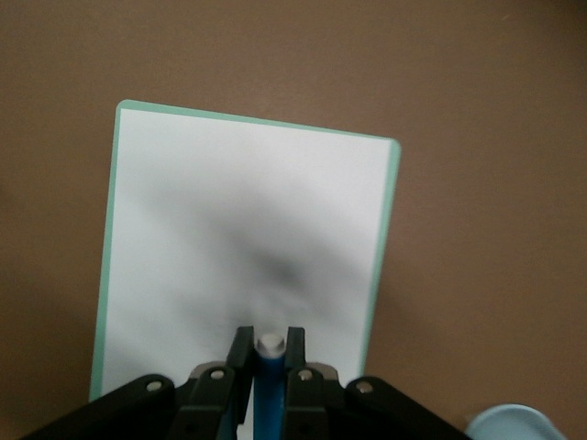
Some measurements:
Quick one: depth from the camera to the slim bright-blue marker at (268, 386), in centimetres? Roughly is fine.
approx. 15 cm
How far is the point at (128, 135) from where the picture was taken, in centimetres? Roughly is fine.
approx. 27 cm
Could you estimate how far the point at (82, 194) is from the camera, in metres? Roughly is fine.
approx. 0.28 m
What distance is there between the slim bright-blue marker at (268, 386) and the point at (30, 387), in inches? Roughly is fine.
approx. 10 in
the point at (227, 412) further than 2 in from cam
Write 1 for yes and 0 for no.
1
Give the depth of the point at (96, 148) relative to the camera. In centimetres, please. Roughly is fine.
approx. 28 cm
